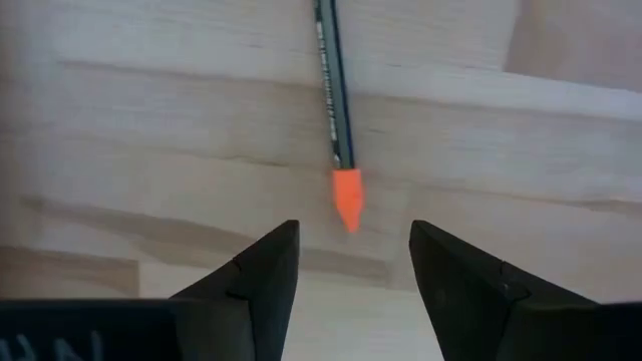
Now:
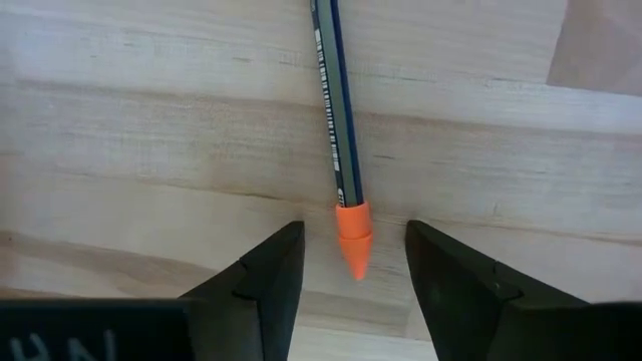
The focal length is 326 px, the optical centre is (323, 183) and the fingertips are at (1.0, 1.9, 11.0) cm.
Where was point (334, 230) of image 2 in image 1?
[330, 192]
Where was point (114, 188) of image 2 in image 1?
[135, 155]
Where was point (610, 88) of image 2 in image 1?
[551, 76]
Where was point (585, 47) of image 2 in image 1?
[530, 42]
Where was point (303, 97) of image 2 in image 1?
[304, 79]
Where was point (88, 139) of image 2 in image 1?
[114, 112]
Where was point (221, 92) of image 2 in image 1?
[233, 73]
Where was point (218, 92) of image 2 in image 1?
[230, 73]
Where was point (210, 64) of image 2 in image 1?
[223, 49]
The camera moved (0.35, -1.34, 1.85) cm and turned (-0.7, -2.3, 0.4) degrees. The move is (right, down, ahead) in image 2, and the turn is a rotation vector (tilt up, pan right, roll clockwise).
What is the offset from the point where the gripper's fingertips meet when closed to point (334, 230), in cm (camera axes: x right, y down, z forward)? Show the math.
In image 1: (330, 192)
Lens distortion: small
Without the rotation = (330, 192) rotated by (0.7, 2.3, -0.4) degrees = (343, 188)
Shift in y = 188 − 230 = -42 px
Pixels from centre = 188 − 183 = 5 px
Depth = (focal length × move down − pixels from centre × move ahead) ÷ shift = (326 × (-1.34) − 5 × 1.85) ÷ (-42) = (-436.84 − 9.25) ÷ (-42) = -446.09 ÷ (-42) = 10.6 cm
Right of the camera = (x − centre x) × depth ÷ focal length = (334 − 323) × 10.6 ÷ 326 = 0.4 cm
Down from the camera = (y − centre y) × depth ÷ focal length = (230 − 183) × 10.6 ÷ 326 = 1.5 cm
From the fingertips = (right, down, depth) − fingertips = (0.4, 1.5, 10.6) − (1.0, 1.9, 11.0) = (-0.6, -0.4, -0.4) cm
Between the fingers? yes
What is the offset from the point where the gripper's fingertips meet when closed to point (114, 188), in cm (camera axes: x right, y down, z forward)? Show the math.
In image 1: (135, 155)
Lens distortion: small
Without the rotation = (135, 155) rotated by (0.7, 2.3, -0.4) degrees = (152, 153)
Shift in x = 152 − 114 = 38 px
Pixels from centre = 152 − 323 = -171 px
Depth = (focal length × move right − pixels from centre × move ahead) ÷ shift = (326 × 0.35 − (-171) × 1.85) ÷ 38 = (114.1 − (-316.35)) ÷ 38 = 430.45 ÷ 38 = 11.3 cm
Right of the camera = (x − centre x) × depth ÷ focal length = (114 − 323) × 11.3 ÷ 326 = -7.2 cm
Down from the camera = (y − centre y) × depth ÷ focal length = (188 − 183) × 11.3 ÷ 326 = 0.2 cm
From the fingertips = (right, down, depth) − fingertips = (-7.2, 0.2, 11.3) − (1.0, 1.9, 11.0) = (-8.2, -1.7, 0.3) cm
Between the fingers? no
